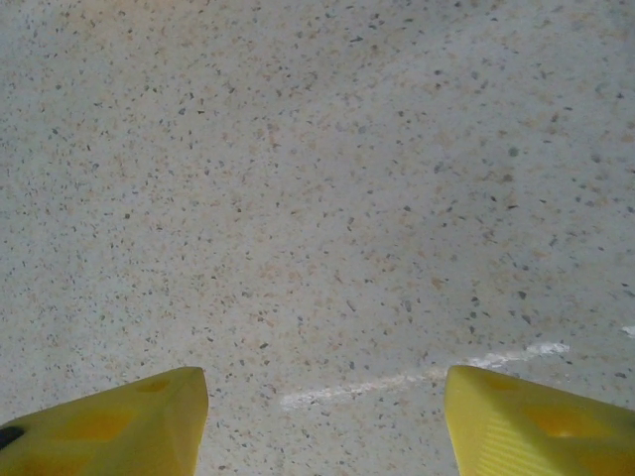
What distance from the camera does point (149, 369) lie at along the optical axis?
238mm

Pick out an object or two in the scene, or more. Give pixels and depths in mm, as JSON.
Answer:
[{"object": "faint white scratch", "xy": [417, 377], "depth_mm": 178}]

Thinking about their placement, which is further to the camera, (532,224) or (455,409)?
(532,224)

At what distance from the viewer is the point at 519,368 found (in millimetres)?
161

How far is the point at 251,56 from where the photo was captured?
185mm

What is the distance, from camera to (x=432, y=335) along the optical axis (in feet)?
0.567

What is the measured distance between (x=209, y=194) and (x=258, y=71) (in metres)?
0.066

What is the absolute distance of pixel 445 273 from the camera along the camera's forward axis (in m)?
0.167

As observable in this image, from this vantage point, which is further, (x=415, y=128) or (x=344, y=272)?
(x=344, y=272)

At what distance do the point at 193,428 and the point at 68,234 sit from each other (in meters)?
0.214

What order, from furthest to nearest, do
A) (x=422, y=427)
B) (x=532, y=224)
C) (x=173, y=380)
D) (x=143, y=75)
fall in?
(x=143, y=75), (x=422, y=427), (x=532, y=224), (x=173, y=380)

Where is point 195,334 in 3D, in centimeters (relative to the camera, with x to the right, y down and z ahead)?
(-7.0, 5.3, 22.1)

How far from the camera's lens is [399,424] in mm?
184

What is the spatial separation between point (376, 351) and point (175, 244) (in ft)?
0.406

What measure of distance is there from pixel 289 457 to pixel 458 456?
0.488 feet

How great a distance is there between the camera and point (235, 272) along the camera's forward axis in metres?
0.205

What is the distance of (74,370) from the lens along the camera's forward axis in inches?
10.35

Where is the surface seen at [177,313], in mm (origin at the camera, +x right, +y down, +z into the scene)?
(-82, 41, 223)
